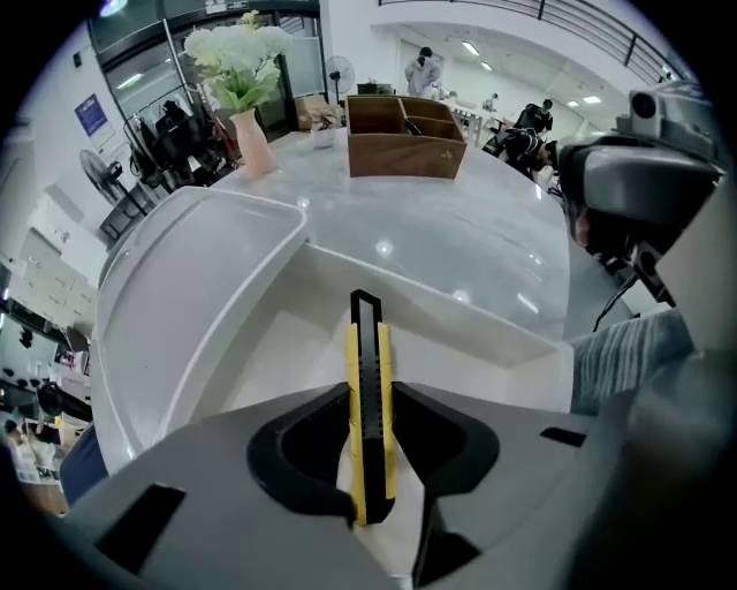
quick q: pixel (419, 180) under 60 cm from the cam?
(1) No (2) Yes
(2)
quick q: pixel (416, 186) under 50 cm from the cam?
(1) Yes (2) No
(1)
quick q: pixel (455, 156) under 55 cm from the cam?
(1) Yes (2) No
(1)
